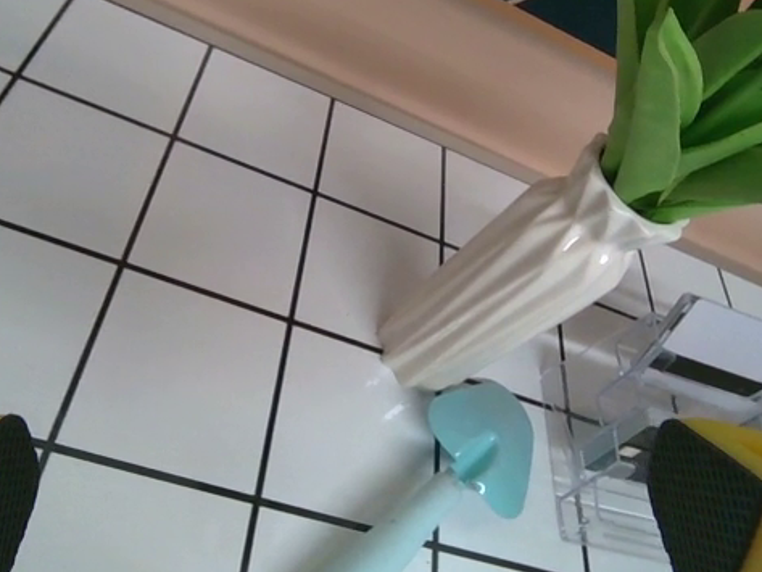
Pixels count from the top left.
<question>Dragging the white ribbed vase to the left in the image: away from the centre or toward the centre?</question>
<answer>toward the centre</answer>
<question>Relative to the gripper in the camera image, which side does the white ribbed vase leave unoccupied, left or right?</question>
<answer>left</answer>
